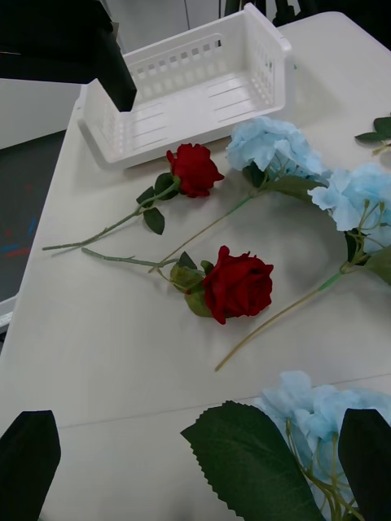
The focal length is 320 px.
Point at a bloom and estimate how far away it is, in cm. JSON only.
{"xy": [264, 140], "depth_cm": 38.6}
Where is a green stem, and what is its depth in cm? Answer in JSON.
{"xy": [85, 250], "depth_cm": 51.2}
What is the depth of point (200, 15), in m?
1.88
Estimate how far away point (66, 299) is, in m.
0.46
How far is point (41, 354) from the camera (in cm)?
41.7
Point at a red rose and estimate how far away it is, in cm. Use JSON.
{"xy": [195, 171], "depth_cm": 49.1}
